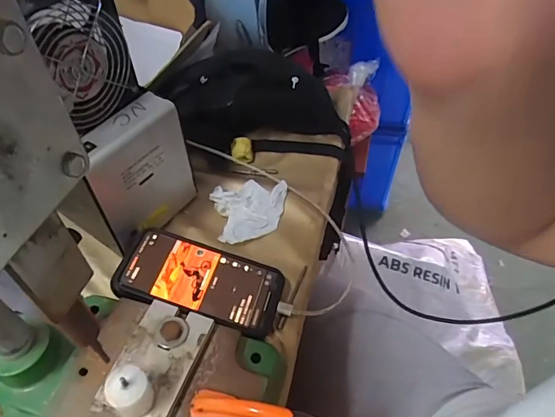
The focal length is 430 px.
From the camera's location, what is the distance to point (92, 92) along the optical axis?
15.96 inches

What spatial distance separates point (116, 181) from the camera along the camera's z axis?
0.413m

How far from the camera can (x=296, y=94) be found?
1.927 ft

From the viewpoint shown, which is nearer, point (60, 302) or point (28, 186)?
point (28, 186)

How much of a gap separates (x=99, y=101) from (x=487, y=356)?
1132 mm

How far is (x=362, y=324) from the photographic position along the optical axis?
1.852 feet

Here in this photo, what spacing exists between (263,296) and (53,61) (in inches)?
11.62

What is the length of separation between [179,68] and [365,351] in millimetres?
451

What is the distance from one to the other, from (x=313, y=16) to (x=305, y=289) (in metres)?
0.571

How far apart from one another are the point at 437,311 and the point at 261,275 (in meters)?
0.745

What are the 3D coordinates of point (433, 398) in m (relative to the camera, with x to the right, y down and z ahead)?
(0.174, 0.212, 0.490)

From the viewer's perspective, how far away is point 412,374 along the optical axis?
0.515 meters

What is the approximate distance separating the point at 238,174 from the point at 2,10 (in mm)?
447

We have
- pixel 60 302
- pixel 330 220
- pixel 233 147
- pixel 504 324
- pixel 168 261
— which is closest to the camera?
pixel 60 302

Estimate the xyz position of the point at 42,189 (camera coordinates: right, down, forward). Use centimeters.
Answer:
(-9.3, -0.7, 16.2)

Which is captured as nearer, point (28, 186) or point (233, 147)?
point (28, 186)

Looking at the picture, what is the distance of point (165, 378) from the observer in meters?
0.348

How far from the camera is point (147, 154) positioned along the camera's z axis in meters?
0.436

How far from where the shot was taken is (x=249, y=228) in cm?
50.5

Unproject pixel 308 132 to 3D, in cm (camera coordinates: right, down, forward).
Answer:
(4.3, -11.0, 62.0)

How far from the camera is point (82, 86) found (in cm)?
39.4

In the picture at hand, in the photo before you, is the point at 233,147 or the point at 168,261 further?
the point at 233,147

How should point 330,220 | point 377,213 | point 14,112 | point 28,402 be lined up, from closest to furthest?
1. point 14,112
2. point 28,402
3. point 330,220
4. point 377,213
